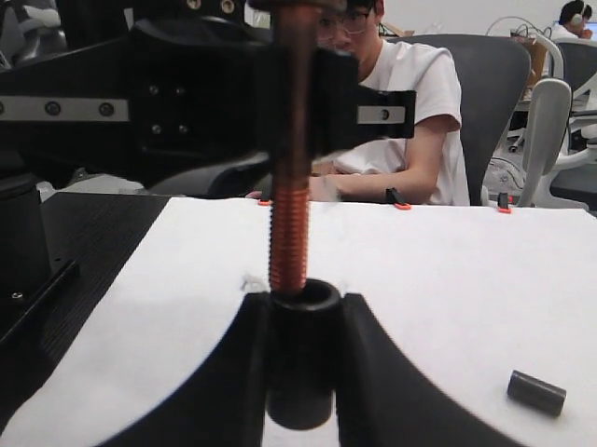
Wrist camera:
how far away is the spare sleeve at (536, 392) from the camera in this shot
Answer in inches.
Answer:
11.7 in
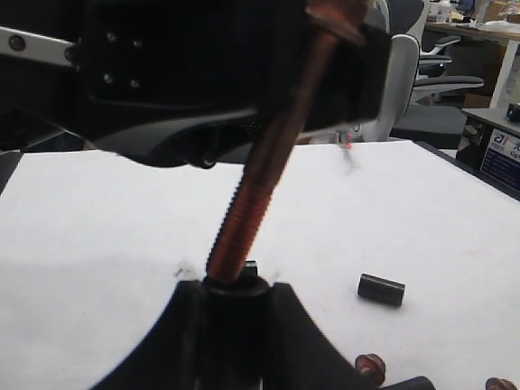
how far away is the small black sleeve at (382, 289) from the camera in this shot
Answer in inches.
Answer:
13.5 in
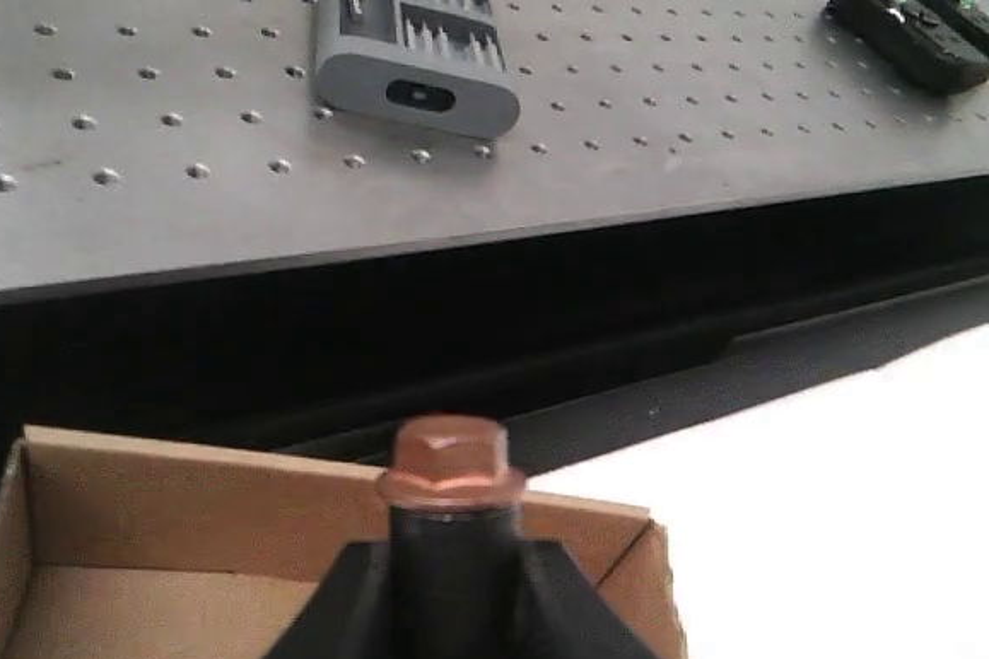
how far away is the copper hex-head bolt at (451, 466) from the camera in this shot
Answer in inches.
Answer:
4.1 in
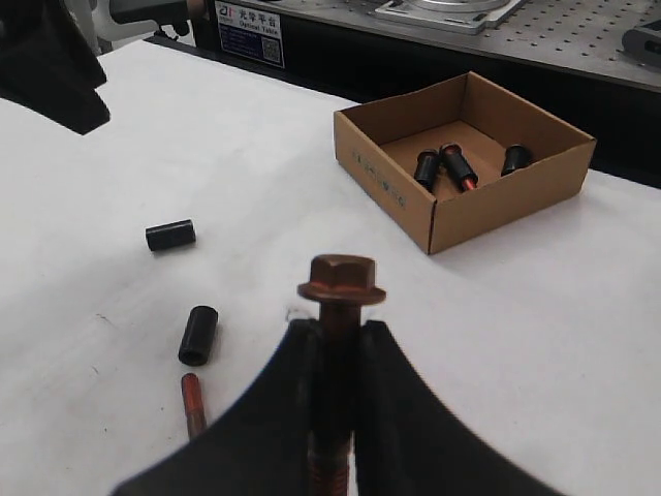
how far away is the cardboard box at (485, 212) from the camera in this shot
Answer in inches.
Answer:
14.3 in
